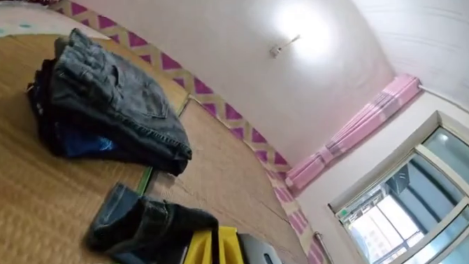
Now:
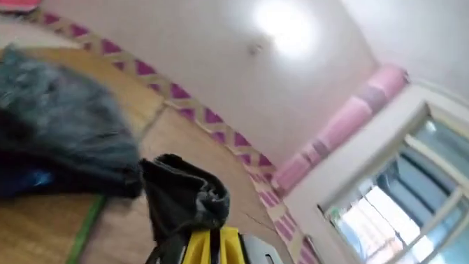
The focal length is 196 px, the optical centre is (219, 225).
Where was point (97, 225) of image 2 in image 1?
[149, 190]
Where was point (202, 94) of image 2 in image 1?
[224, 91]
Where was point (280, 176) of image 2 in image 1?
[294, 174]
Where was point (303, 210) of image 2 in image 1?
[315, 208]
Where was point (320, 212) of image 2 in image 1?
[330, 211]
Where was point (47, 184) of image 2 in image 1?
[111, 150]
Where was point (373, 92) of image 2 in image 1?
[387, 99]
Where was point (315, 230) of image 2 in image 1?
[325, 227]
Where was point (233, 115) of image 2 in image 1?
[252, 113]
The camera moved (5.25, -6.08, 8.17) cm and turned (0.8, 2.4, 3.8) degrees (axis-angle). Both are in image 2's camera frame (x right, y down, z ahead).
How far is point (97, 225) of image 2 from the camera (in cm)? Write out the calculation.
Match in image 1: (149, 190)
Lens distortion: too large to triangulate
Depth by eye: about 33.8 cm
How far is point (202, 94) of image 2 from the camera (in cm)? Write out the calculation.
Match in image 1: (224, 91)
Lens distortion: too large to triangulate
Depth by eye: about 163.1 cm
